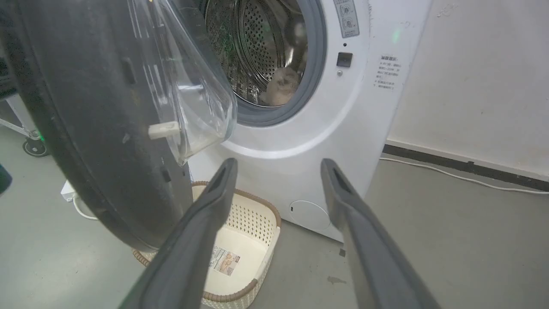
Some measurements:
Prompt: Depth reading at the label sticker at (x=225, y=260)? Use mm. A rough figure will do. Digits only.
Response: 549

Prompt: How do point (x=432, y=43) and point (x=498, y=258) compare, which is closer to the camera?
Response: point (x=498, y=258)

Prompt: Tell me the distance from the viewpoint to point (x=277, y=38). Use mm. A rough figure will do. Digits only.
Response: 739

Prompt: Of point (x=230, y=292) and point (x=414, y=151), which is a longer way from the camera?
Response: point (x=414, y=151)

Prompt: Guess how far point (x=294, y=214) is from the lens. Use mm. A rough figure will do. Digits only.
Response: 588

Prompt: what depth is point (x=70, y=224) at
Use mm. A rough figure will do. Digits only.
Response: 646

